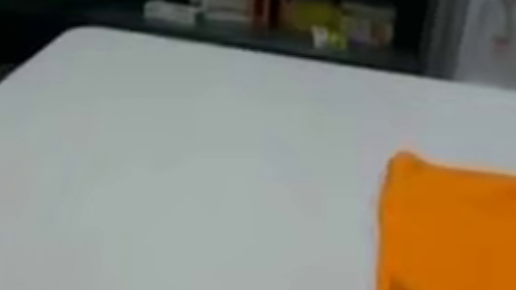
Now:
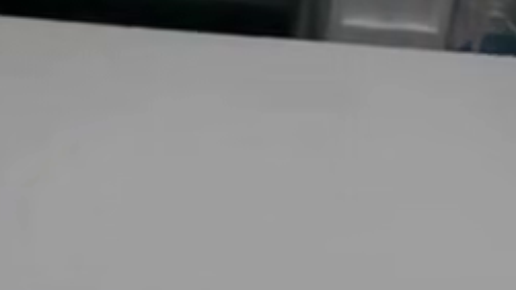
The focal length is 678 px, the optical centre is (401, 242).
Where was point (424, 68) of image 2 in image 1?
out of view
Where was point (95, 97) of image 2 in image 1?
[262, 109]
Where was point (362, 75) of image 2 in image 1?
[491, 113]
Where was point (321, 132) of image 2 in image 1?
[453, 154]
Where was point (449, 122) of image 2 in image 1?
out of view
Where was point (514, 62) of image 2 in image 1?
out of view
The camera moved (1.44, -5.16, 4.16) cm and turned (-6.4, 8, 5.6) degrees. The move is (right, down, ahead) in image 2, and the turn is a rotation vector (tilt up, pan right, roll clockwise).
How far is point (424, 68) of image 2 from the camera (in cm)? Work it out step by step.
Match in image 1: out of view, so can't triangulate
Estimated depth ≈ 61.8 cm
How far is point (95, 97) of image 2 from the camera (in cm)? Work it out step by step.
Match in image 1: (262, 109)
Lens distortion: small
Without the rotation = (262, 109) rotated by (6.4, -8, -5.6) degrees = (137, 41)
Disparity in y = 41 - 97 = -56 px
Pixels from centre = 41 - 242 = -201 px
Depth = (focal length × move down - pixels from centre × move ahead) / disparity = (678 × (-5.16) - (-201) × 4.16) / (-56) = (-3498.48 - (-836.16)) / (-56) = -2662.32 / (-56) = 47.5 cm
